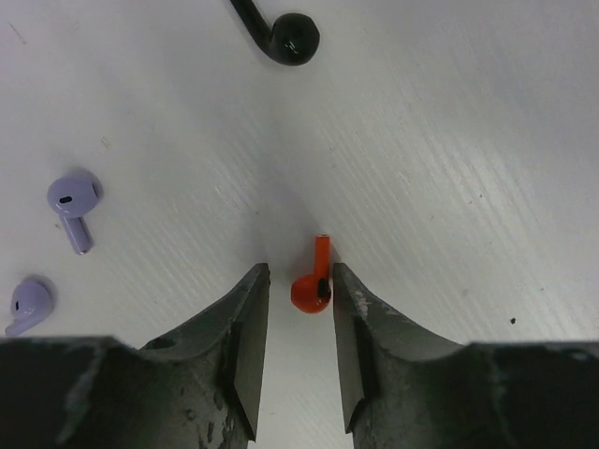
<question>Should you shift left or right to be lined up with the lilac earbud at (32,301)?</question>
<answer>left</answer>
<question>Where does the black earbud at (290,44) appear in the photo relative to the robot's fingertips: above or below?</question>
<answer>above</answer>
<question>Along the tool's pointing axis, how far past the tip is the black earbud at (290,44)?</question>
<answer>4cm</answer>
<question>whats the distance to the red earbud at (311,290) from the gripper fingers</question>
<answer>1cm</answer>
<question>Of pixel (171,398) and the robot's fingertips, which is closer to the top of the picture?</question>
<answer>the robot's fingertips</answer>
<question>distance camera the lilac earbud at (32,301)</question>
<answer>15cm</answer>
